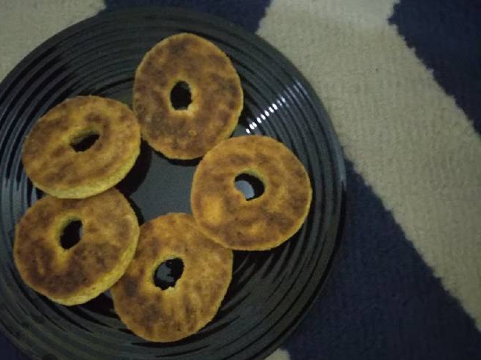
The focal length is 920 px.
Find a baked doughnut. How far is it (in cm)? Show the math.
Pixel: (186, 291)
Edge pixels: (143, 337), (197, 229)
Apparent span = sqrt((197 - 143)^2 + (337 - 229)^2) = 121 px
Physical span ≈ 6.9 cm
Depth = focal length * physical span / apparent span = 920 * 6.9 / 121 = 52.5 cm
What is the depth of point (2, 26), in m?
0.600
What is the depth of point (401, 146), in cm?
57.8
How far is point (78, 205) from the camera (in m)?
0.532
